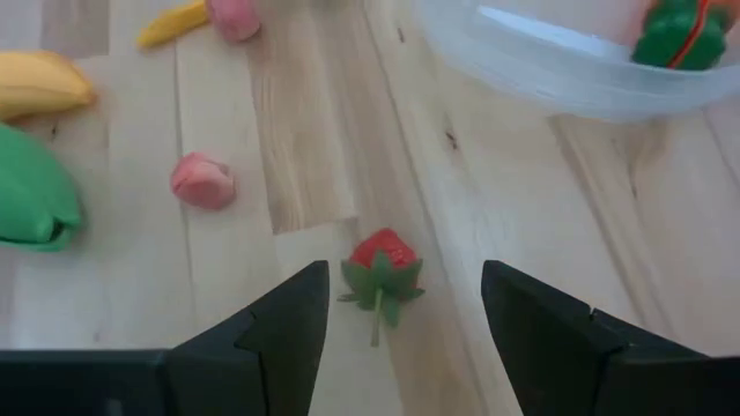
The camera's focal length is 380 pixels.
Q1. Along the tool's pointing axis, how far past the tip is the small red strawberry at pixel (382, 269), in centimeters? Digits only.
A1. 4

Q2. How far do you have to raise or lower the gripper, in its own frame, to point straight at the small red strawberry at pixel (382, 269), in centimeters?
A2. down: 2

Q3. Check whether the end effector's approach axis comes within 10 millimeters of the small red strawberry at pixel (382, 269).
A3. No

